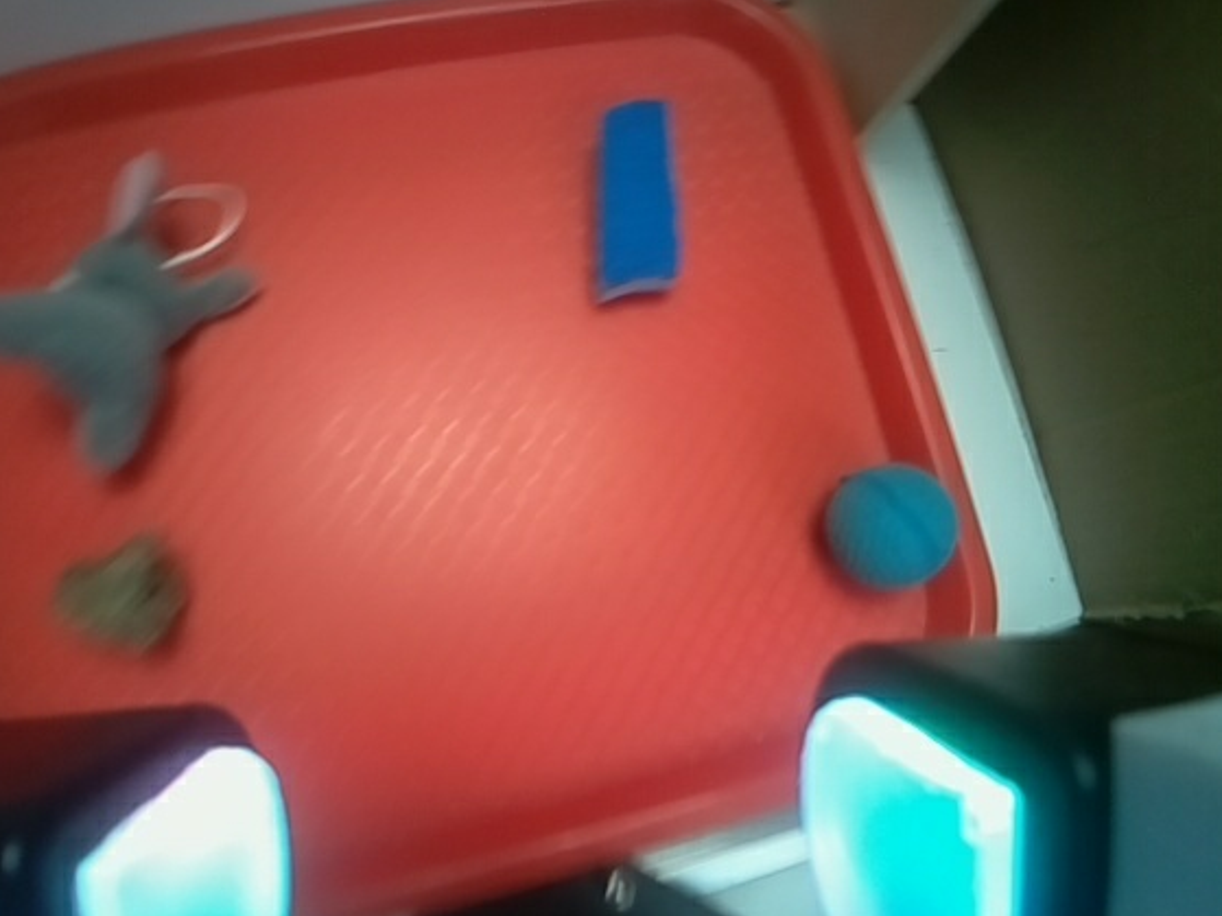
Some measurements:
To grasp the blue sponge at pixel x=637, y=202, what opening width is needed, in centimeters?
Around 2.7 centimeters across.
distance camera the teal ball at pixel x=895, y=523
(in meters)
Close to 0.225 meters.
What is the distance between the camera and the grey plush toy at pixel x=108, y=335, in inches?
Depth: 8.0 inches.
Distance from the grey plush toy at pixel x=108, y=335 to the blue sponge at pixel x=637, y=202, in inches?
Roughly 6.8 inches.
